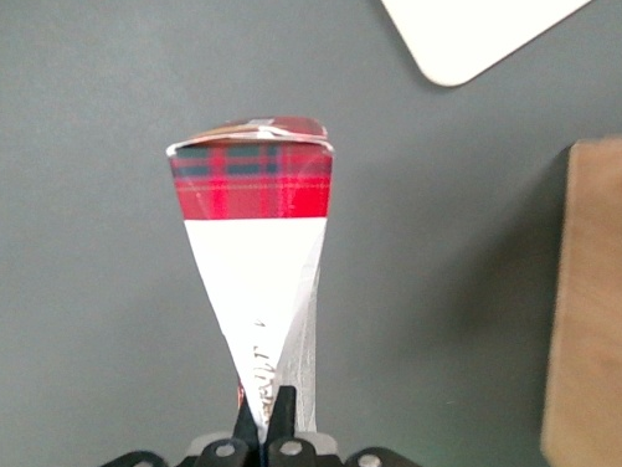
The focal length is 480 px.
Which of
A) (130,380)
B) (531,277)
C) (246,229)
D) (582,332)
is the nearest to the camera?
(246,229)

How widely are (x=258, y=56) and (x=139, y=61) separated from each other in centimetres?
11.5

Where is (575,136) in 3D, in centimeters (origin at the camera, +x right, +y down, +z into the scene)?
(25.7, -9.4, 47.5)

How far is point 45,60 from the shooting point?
1.525ft

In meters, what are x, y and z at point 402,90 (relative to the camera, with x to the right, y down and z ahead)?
(0.088, -0.137, 0.468)

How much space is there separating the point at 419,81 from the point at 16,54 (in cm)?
38.8

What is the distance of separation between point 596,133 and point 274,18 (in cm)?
32.8

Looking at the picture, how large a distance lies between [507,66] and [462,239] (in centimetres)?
17.0

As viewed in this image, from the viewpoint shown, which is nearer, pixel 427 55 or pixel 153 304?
pixel 427 55

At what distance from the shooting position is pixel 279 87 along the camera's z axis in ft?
1.538

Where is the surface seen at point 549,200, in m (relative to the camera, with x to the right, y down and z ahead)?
(0.239, -0.033, 0.489)

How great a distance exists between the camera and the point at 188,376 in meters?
0.540

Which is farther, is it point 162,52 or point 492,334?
point 492,334

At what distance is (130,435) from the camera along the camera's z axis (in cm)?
55.9

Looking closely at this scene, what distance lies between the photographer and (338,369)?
53.4cm

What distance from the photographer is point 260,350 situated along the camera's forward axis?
0.141m

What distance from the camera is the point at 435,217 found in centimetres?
49.5

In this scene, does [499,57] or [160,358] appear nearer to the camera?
[499,57]

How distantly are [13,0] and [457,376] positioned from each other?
589 mm

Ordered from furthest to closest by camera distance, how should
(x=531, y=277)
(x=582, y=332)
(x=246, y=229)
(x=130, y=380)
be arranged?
(x=130, y=380)
(x=531, y=277)
(x=582, y=332)
(x=246, y=229)

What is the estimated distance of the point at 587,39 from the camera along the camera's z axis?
45.6 centimetres

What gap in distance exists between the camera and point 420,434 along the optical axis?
1.806ft

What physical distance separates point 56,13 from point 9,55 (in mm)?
63
